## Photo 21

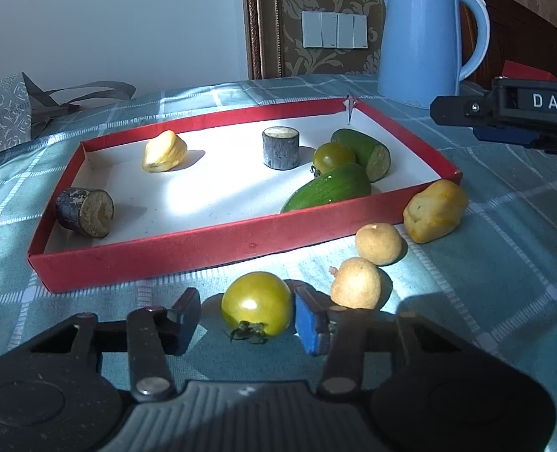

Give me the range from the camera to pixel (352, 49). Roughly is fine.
The camera is 0.68 m from pixel (352, 49).
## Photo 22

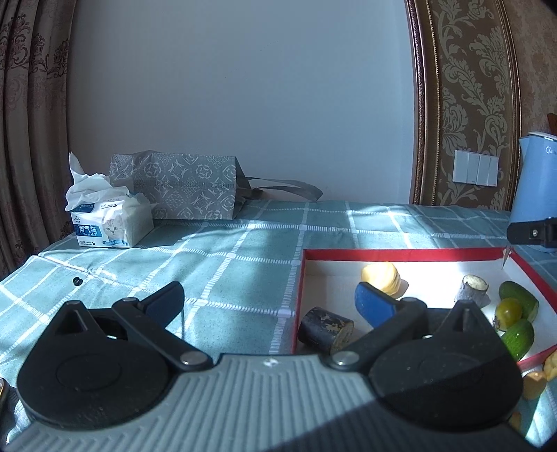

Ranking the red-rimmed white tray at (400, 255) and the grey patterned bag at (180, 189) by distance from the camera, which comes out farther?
The farther one is the grey patterned bag.
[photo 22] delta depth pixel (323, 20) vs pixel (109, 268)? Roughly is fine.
Roughly 0.24 m.
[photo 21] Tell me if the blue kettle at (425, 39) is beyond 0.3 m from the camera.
Yes.
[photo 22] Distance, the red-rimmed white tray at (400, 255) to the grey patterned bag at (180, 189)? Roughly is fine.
My estimate is 0.40 m.
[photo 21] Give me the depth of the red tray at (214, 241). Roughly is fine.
It's about 0.18 m away.
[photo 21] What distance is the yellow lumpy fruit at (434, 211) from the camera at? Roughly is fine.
0.19 m.
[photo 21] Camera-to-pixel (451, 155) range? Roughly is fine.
I'd say 0.32 m.
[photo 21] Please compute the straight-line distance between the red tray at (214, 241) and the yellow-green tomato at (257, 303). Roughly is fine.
Close to 0.05 m.
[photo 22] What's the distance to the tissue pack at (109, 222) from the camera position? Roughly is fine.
Looks like 0.36 m.
